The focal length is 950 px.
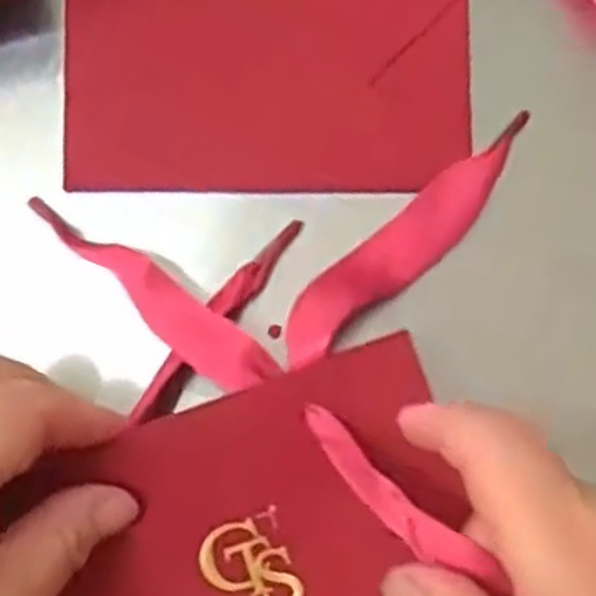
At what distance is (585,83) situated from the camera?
47.5cm

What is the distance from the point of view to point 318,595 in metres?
0.291

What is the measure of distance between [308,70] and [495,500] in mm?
171

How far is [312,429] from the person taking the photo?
288 mm

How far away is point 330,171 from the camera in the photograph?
324 mm

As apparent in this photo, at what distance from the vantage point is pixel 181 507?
0.951ft

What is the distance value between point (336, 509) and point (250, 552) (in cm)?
3.0

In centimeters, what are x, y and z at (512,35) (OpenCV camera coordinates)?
(10.4, -12.7, 46.3)

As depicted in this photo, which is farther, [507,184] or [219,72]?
[507,184]

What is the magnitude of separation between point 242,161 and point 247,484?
0.108 meters

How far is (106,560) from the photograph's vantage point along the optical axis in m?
0.292

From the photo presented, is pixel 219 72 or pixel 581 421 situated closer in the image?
pixel 219 72

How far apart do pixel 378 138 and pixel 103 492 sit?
0.148m

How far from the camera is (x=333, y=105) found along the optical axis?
1.069 feet

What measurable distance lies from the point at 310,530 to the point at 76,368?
11.6 cm

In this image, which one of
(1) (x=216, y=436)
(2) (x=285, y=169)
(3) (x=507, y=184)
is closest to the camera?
(1) (x=216, y=436)

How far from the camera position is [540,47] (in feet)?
1.530

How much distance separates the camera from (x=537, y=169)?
49.2cm

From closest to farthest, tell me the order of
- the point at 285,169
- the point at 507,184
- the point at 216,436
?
the point at 216,436 → the point at 285,169 → the point at 507,184

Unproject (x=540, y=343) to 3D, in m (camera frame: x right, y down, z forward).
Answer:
(0.131, 0.025, 0.514)

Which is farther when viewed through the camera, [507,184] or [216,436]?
[507,184]

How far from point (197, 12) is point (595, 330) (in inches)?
11.38

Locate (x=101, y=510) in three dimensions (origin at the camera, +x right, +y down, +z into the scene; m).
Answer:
(-0.058, 0.063, 0.279)
